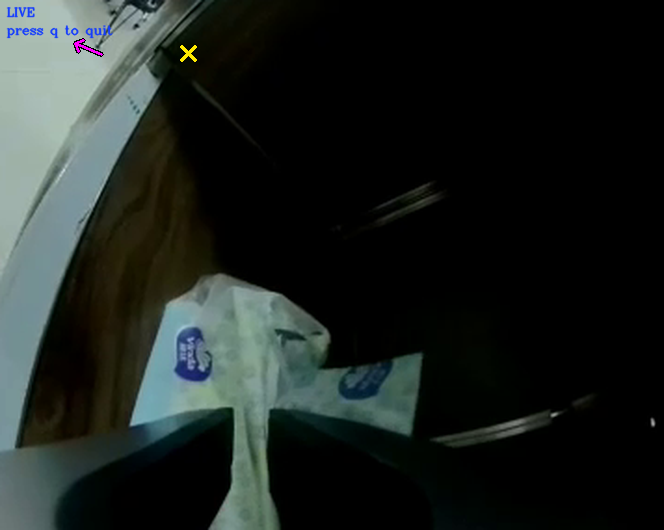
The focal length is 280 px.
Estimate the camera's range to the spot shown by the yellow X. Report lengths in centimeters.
22.7 centimetres.
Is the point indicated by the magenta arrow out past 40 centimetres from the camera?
Yes.
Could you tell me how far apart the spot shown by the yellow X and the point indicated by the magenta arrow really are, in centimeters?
163.9 centimetres.
